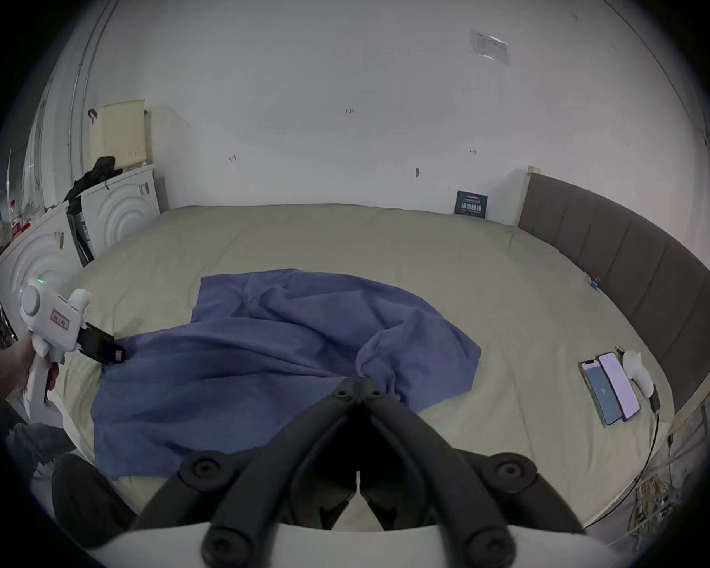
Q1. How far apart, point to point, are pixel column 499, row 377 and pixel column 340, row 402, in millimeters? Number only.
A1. 286

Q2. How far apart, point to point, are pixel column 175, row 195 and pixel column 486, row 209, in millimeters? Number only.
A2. 1904

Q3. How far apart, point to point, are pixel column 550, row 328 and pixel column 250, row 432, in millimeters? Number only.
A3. 518

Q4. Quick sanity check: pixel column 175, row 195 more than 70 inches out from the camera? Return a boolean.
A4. False

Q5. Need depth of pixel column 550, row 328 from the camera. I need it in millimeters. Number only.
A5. 322

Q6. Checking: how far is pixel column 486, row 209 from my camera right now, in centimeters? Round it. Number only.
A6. 99

